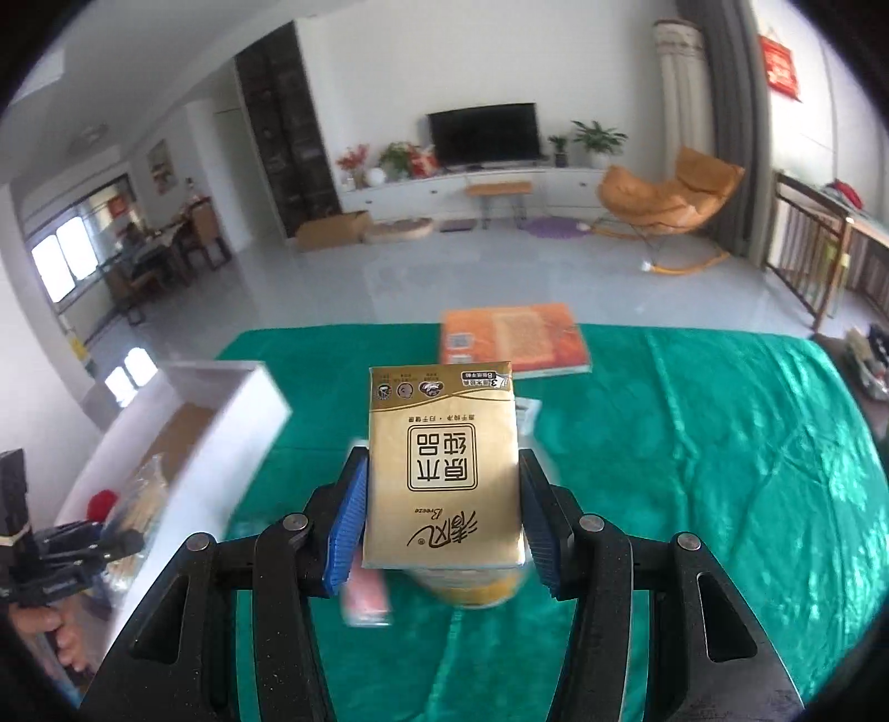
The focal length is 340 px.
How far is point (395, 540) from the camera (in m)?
0.098
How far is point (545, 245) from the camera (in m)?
2.019
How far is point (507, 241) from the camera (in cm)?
217.1
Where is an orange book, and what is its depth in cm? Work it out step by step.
Pixel: (542, 339)
Edge pixels: (441, 347), (582, 337)
Size in the image = sqrt((582 - 441)**2 + (347 - 337)**2) = 141 px
Physical size ~ 20.7 cm
Depth = focal length * physical size / size in the image = 340 * 20.7 / 141 = 49.9 cm
